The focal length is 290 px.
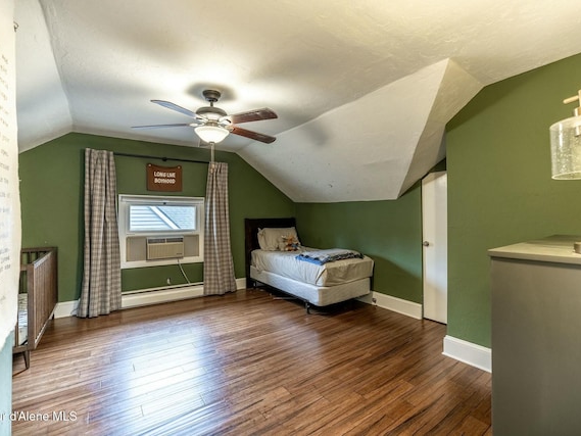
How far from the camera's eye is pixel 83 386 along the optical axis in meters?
2.21

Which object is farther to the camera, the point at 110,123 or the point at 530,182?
the point at 110,123

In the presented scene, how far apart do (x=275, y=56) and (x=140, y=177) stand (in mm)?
3105

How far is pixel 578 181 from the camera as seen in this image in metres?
1.90

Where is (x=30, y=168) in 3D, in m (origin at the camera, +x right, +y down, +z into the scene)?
(-3.18, -0.60, 3.58)

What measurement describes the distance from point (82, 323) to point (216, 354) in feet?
6.62

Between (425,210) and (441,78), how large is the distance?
173 centimetres

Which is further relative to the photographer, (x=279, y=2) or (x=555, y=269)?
(x=279, y=2)

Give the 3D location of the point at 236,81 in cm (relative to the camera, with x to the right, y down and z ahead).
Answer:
(-45, -114, 239)

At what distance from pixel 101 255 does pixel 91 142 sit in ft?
5.04

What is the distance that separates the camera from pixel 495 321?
1.20 m

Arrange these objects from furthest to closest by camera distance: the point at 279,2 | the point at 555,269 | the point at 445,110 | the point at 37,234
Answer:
1. the point at 37,234
2. the point at 445,110
3. the point at 279,2
4. the point at 555,269

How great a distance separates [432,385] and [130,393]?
225 centimetres

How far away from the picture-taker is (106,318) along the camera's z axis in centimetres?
371

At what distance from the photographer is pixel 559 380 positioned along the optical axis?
3.40 feet

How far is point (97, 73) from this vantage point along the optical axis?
227 cm

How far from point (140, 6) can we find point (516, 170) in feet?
9.10

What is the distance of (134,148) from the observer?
4.23 meters

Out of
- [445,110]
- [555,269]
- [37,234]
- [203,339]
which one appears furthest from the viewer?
[37,234]

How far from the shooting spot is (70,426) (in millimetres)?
1799

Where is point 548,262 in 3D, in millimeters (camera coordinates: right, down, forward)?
(997, 174, 1072)

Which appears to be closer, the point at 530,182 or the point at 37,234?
the point at 530,182

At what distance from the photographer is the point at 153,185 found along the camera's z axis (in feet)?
14.1
